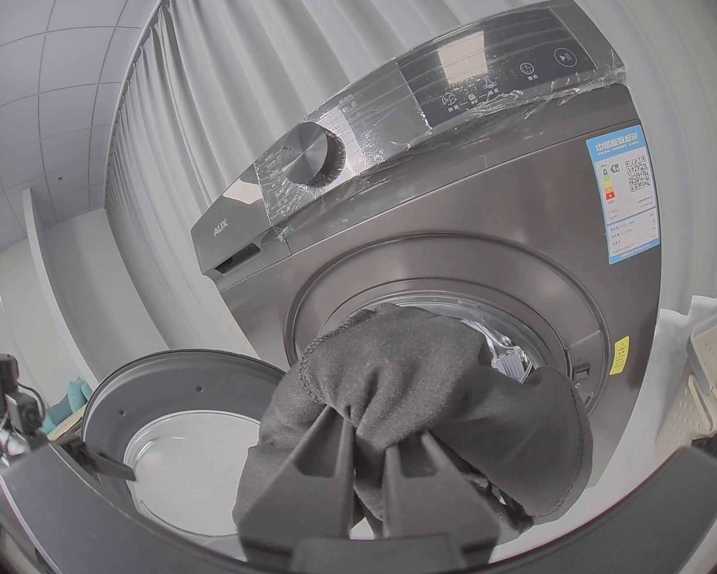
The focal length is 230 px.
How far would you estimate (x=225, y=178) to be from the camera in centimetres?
90.2

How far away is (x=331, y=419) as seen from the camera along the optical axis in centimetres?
7.5

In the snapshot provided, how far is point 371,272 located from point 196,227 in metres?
0.311

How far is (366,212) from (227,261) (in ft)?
0.790

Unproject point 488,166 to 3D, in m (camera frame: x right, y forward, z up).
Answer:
(0.102, 0.150, 0.093)

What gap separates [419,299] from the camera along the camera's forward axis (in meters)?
0.235

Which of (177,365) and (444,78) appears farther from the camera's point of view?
(177,365)

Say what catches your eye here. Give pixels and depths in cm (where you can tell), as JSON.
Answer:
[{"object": "grey front-loading washing machine", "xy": [468, 220], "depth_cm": 17.7}, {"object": "clear bowl-shaped window", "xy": [195, 473]}, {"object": "dark grey garment", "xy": [415, 388]}]

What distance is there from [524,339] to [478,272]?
93 millimetres

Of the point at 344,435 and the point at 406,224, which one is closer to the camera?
the point at 344,435

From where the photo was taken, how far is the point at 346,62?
1.817 ft

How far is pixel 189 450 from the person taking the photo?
251 millimetres

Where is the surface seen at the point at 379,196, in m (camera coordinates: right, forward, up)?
(0.019, 0.194, 0.081)

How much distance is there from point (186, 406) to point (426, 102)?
1.468 feet

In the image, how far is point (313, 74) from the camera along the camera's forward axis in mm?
563

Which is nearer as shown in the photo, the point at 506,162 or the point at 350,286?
the point at 506,162

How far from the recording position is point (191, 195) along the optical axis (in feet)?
3.549

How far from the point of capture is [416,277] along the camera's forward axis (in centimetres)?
23.2
